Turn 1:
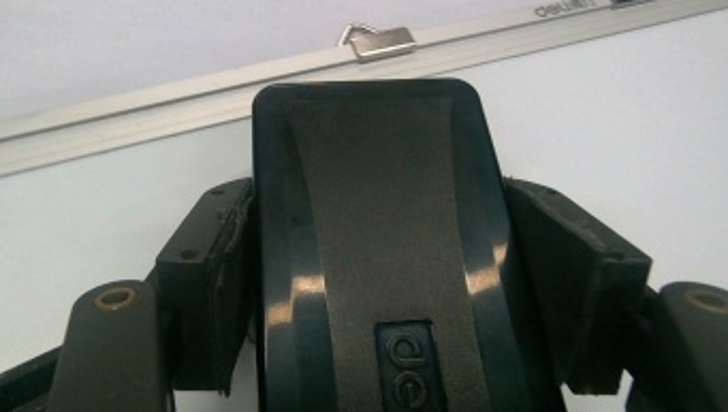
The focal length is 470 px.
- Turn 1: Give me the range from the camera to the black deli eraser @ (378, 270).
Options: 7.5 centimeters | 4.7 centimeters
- 7.5 centimeters
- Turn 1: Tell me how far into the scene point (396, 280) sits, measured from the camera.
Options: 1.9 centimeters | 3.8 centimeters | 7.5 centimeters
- 7.5 centimeters
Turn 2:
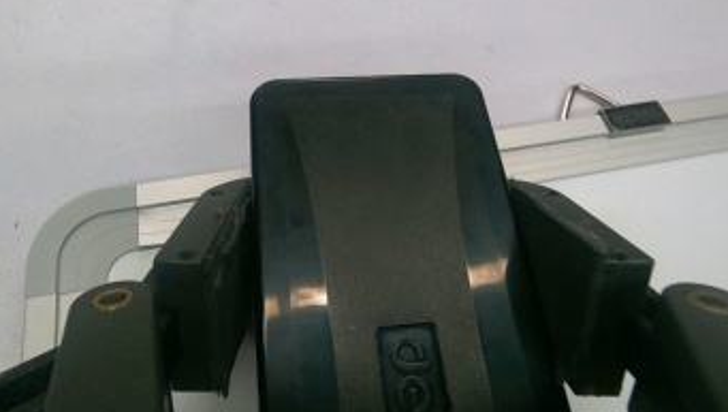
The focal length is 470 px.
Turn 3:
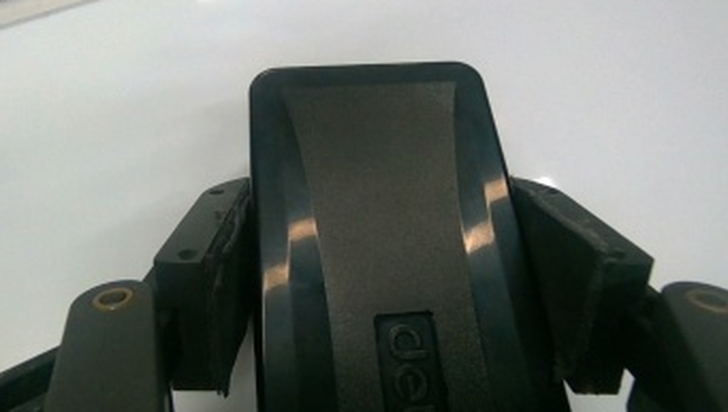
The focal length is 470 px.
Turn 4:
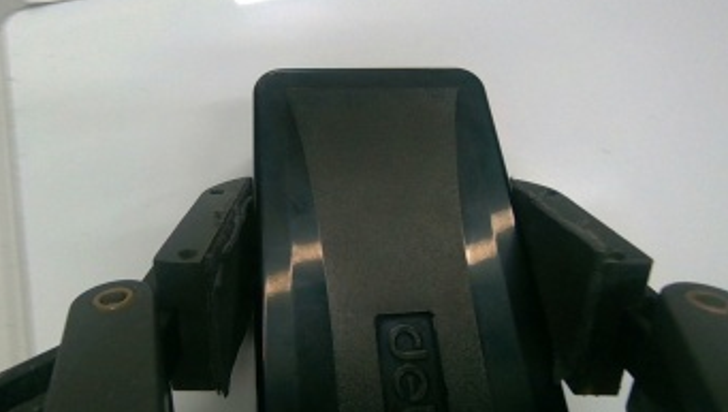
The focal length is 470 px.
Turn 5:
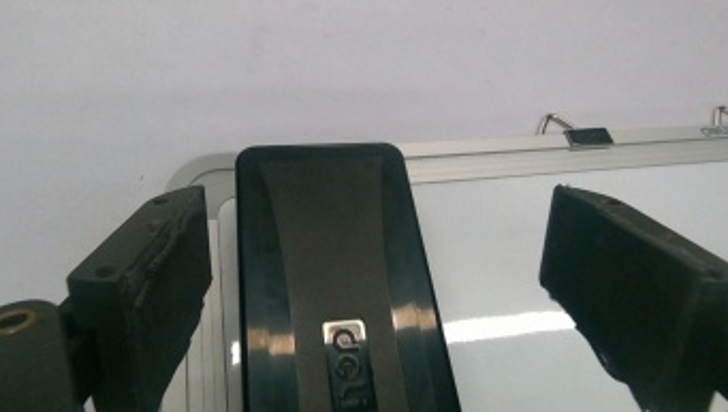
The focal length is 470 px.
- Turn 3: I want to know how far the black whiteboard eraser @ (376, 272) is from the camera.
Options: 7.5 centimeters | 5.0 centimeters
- 7.5 centimeters
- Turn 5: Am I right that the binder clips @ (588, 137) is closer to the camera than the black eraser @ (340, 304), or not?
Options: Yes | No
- No
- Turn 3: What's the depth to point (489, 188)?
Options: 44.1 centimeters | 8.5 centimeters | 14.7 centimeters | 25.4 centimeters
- 8.5 centimeters
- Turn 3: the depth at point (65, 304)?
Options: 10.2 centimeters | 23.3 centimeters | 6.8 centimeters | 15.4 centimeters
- 10.2 centimeters
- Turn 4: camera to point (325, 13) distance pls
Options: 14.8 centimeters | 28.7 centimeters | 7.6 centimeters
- 14.8 centimeters
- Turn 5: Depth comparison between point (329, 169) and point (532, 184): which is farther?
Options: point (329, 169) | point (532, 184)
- point (532, 184)
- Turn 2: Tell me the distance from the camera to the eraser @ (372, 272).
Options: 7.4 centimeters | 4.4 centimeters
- 7.4 centimeters
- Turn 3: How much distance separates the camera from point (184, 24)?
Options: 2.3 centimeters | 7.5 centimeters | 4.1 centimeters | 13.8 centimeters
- 13.8 centimeters
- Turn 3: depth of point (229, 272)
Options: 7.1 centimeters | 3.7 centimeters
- 7.1 centimeters
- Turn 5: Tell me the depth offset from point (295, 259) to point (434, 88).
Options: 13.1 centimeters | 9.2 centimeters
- 9.2 centimeters
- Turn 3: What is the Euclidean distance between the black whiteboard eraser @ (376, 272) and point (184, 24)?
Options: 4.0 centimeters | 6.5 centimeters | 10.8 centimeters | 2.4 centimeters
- 10.8 centimeters
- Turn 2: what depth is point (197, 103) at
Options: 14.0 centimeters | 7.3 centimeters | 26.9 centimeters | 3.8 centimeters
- 14.0 centimeters
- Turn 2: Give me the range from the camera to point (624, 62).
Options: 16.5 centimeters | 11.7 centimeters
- 16.5 centimeters
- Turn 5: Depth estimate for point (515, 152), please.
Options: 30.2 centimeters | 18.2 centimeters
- 18.2 centimeters
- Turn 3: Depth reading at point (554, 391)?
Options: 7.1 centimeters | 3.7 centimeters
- 7.1 centimeters
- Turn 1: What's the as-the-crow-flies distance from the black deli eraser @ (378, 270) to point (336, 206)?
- 1.3 centimeters
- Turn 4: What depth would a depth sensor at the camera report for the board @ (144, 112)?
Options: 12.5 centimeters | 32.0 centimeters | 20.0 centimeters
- 12.5 centimeters
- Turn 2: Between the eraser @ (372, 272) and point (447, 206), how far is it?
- 1.8 centimeters
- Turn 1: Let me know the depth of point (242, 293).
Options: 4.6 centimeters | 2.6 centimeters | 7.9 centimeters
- 7.9 centimeters
